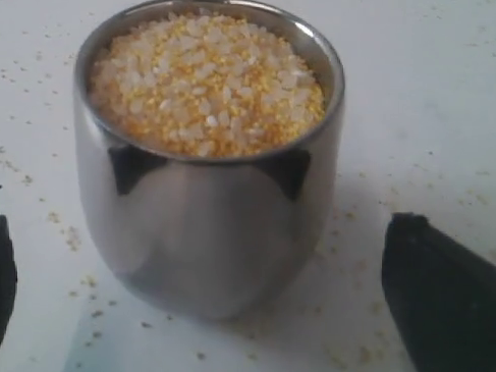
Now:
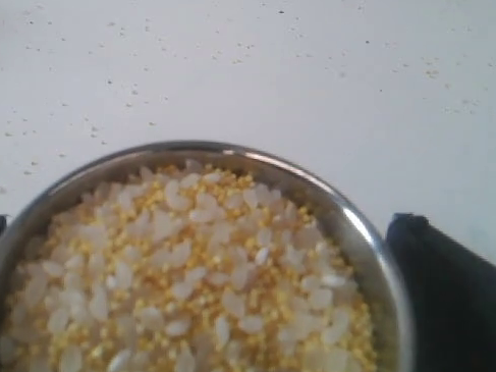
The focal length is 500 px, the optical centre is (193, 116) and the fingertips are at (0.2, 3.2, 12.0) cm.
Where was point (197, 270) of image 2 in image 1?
[210, 65]
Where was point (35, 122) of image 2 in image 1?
[68, 27]
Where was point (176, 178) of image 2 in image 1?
[193, 19]
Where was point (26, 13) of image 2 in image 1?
out of view
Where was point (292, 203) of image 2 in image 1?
[274, 34]
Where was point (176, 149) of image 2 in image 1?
[192, 1]
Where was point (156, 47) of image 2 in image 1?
out of view
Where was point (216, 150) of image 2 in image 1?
[220, 1]
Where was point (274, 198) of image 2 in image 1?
[261, 31]
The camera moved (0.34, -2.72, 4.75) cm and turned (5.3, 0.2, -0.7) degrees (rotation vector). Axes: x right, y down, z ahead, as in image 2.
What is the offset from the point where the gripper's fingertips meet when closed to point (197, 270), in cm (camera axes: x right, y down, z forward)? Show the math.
In image 1: (210, 65)
Lens distortion: small
With the camera's turn undone = (210, 65) rotated by (-5.3, -0.2, 0.7) degrees = (209, 112)
Parallax in y = 112 − 270 = -158 px
Pixels from centre = 112 − 116 = -4 px
Depth = (focal length × move down − pixels from centre × move ahead) / parallax = (500 × (-2.72) − (-4) × 4.75) / (-158) = (-1360 − (-19)) / (-158) = -1341 / (-158) = 8.5 cm
Right of the camera = (x − centre x) × depth / focal length = (197 − 193) × 8.5 / 500 = 0.1 cm
Down from the camera = (y − centre y) × depth / focal length = (270 − 116) × 8.5 / 500 = 2.6 cm
Offset = (right, down, depth) − fingertips = (0.1, 2.6, 8.5) − (0.2, 3.2, 12.0) = (-0.1, -0.6, -3.5) cm
Between the fingers? maybe
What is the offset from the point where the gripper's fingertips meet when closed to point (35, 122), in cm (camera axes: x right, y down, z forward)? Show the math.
In image 1: (68, 27)
Lens distortion: small
With the camera's turn undone = (68, 27) rotated by (-5.3, -0.2, 0.7) degrees = (68, 73)
Parallax in y = 73 − 122 = -49 px
Pixels from centre = 73 − 116 = -43 px
Depth = (focal length × move down − pixels from centre × move ahead) / parallax = (500 × (-2.72) − (-43) × 4.75) / (-49) = (-1360 − (-204.25)) / (-49) = -1155.75 / (-49) = 23.6 cm
Right of the camera = (x − centre x) × depth / focal length = (35 − 193) × 23.6 / 500 = -7.5 cm
Down from the camera = (y − centre y) × depth / focal length = (122 − 116) × 23.6 / 500 = 0.3 cm
Offset = (right, down, depth) − fingertips = (-7.5, 0.3, 23.6) − (0.2, 3.2, 12.0) = (-7.7, -2.9, 11.6) cm
Between the fingers? no
